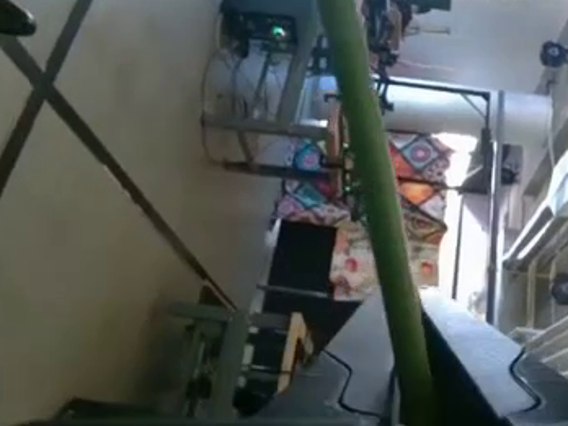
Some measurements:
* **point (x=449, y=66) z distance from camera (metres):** 5.00
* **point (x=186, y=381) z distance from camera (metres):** 2.87
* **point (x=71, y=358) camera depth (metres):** 2.32
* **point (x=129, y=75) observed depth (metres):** 2.49
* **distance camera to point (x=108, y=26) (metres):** 2.28
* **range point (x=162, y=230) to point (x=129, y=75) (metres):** 0.87
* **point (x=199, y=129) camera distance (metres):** 3.31
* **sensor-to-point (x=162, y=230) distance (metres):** 2.99
